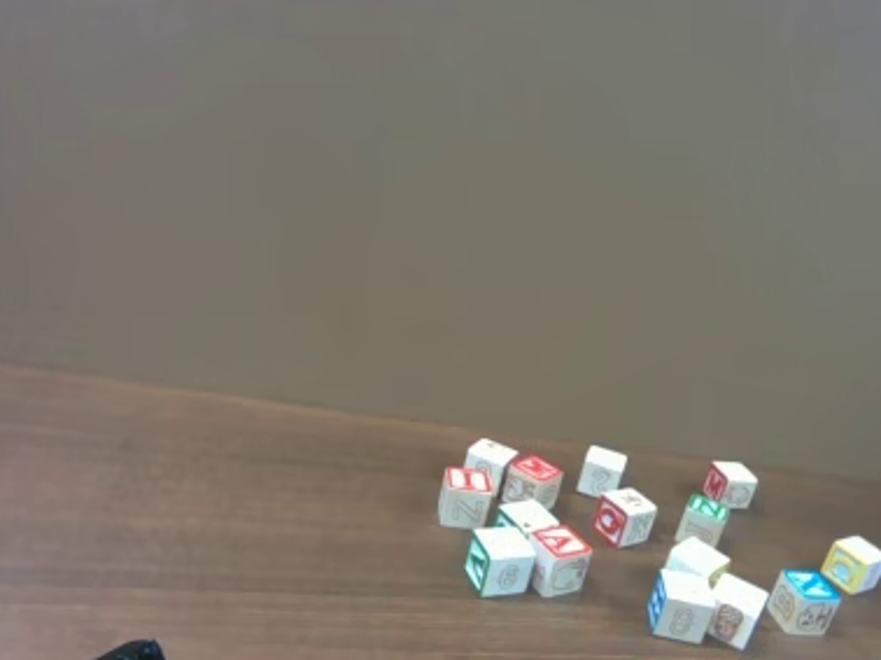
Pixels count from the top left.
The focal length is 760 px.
**Question:** Grasp planning: width of the pale cube at column 684, row 605, in m? Round it.
**Answer:** 0.04

**Question:** What's the grasp width for the baseball cube at column 802, row 598, in m? Round it.
**Answer:** 0.04

**Question:** How far does the pale cube at column 684, row 605 lie from the point of view of this shot, in m? Round it.
**Answer:** 0.44

**Question:** For this image, determine the depth of the baseball cube at column 802, row 598. Use m. Round it.
**Answer:** 0.48

